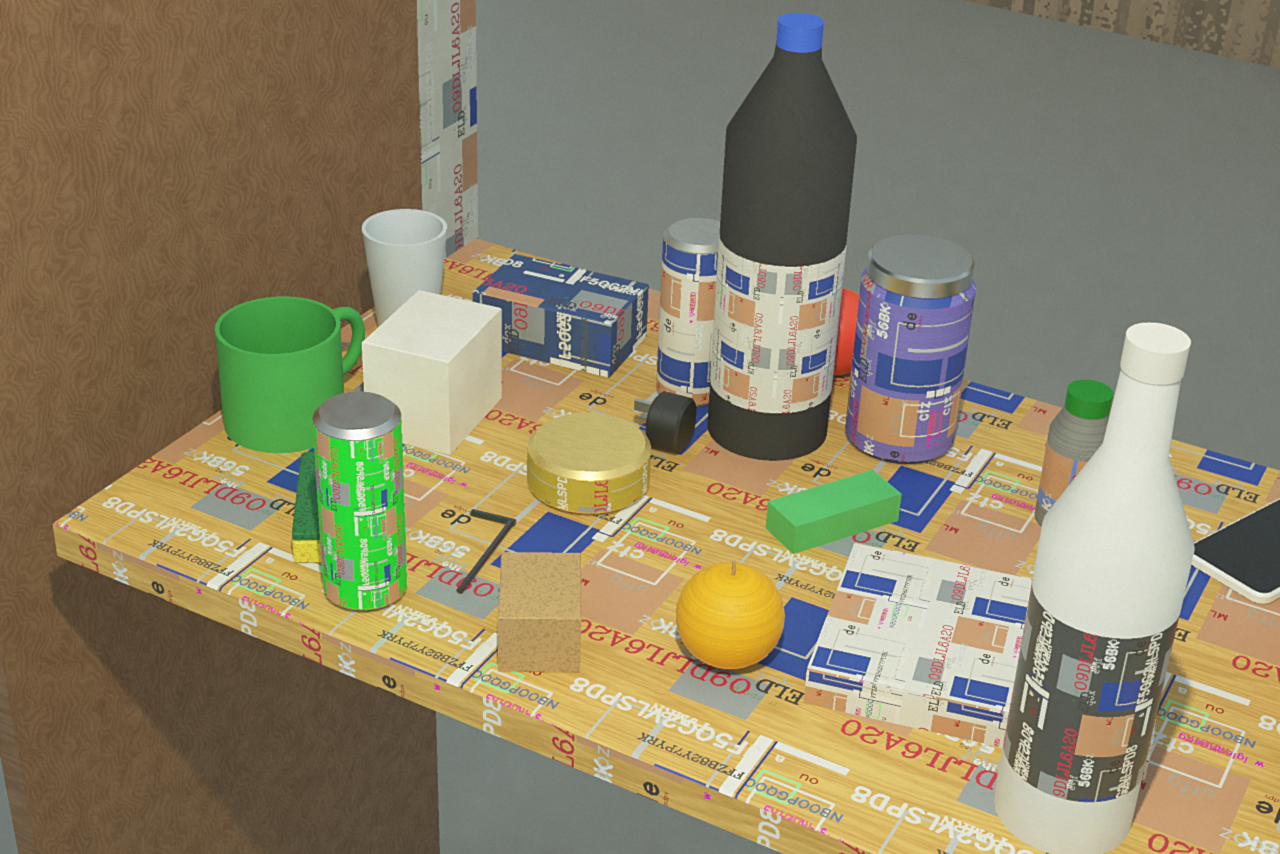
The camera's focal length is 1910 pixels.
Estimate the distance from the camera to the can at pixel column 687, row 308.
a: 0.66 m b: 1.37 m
b
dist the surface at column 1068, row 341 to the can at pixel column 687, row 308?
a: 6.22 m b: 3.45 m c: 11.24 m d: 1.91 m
d
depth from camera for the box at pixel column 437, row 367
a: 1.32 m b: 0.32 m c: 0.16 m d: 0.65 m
a
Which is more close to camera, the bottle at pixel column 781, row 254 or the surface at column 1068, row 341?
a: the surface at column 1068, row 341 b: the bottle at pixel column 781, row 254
b
